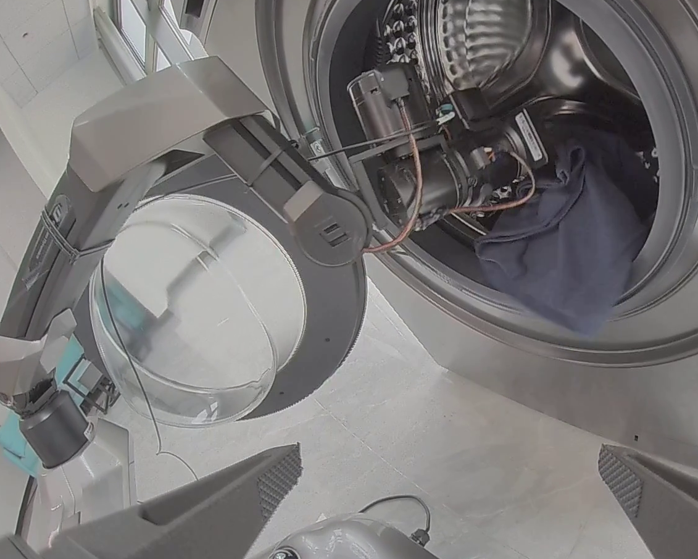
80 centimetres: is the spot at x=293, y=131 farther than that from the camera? No
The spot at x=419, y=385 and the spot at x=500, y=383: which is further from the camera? Comparing the spot at x=500, y=383 and the spot at x=419, y=385, the more distant object is the spot at x=419, y=385.
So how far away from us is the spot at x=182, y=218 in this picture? In this image, the depth of the spot at x=182, y=218 is roughly 35.8 centimetres.
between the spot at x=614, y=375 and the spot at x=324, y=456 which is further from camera Ranking the spot at x=614, y=375 and the spot at x=324, y=456 by depth, the farther comes out as the spot at x=324, y=456.
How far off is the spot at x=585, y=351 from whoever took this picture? The spot at x=585, y=351 sits 26.0 centimetres from the camera.
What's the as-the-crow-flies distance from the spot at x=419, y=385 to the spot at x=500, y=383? Taking depth into account, the spot at x=419, y=385 and the spot at x=500, y=383 are 21.9 centimetres apart.
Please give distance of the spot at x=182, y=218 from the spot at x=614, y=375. The distance from the spot at x=182, y=218 to the spot at x=614, y=375 is 49.6 centimetres.
